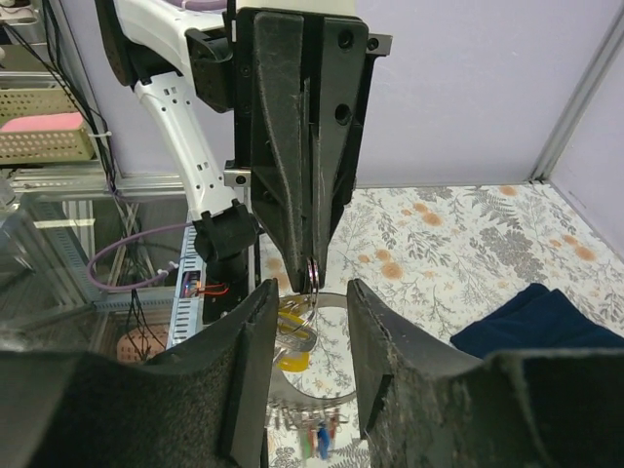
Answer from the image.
<question>In this picture, how far from the camera is the surface at (6,146) in cm?</question>
<answer>approximately 81.9 cm</answer>
<question>In this picture, how far from the camera is the surface at (390,357) in cm?</question>
<answer>approximately 7.6 cm</answer>
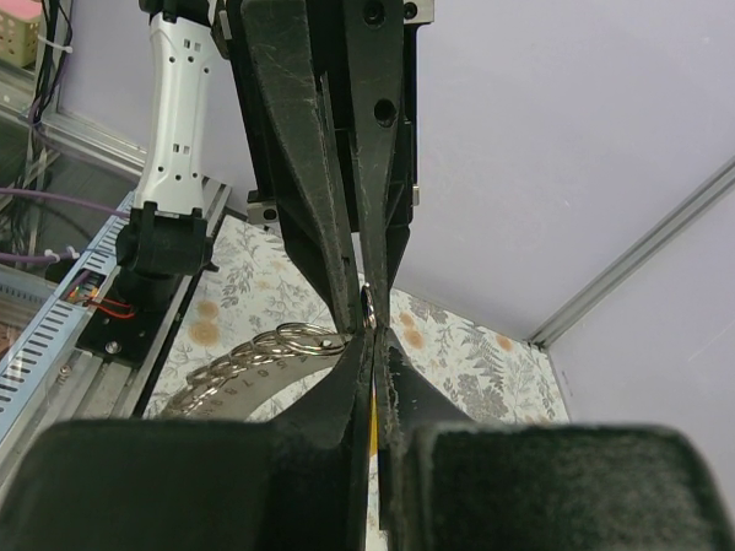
<question>In this picture, how far from the camera is the surface at (219,511) in cm?</question>
<answer>approximately 3.1 cm</answer>
<question>In this picture, how far from the camera is the surface at (557,102) in cm?</question>
<answer>approximately 73.8 cm</answer>
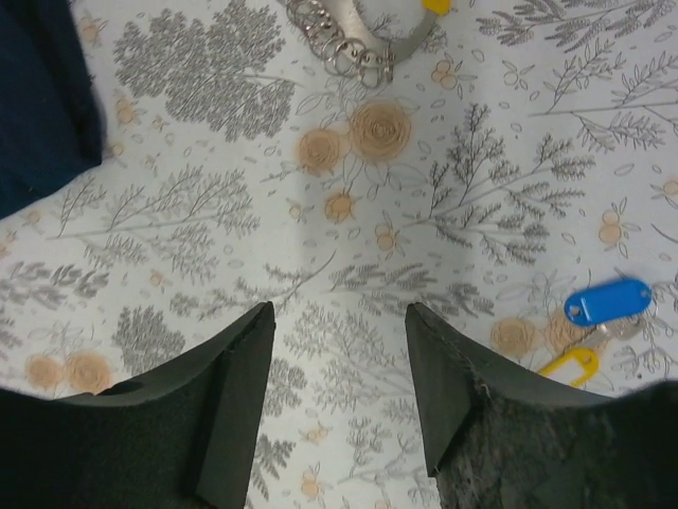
<question>In this picture, how far from the camera is the surface at (51,299) in cm?</question>
<answer>approximately 31.7 cm</answer>
<question>In this picture, how far from the camera is the surface at (469,21) in cm?</question>
<answer>approximately 24.9 cm</answer>
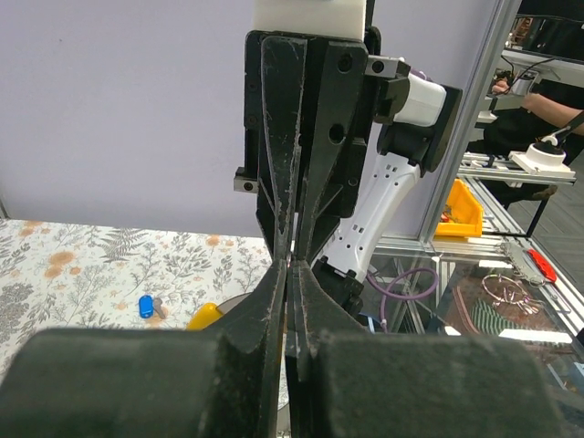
<question>In this picture, how far from the camera is the surface at (447,284) in cm?</question>
<answer>approximately 74.1 cm</answer>
<question>In this picture, how far from the camera is the surface at (161,266) in cm?</question>
<answer>approximately 71.1 cm</answer>
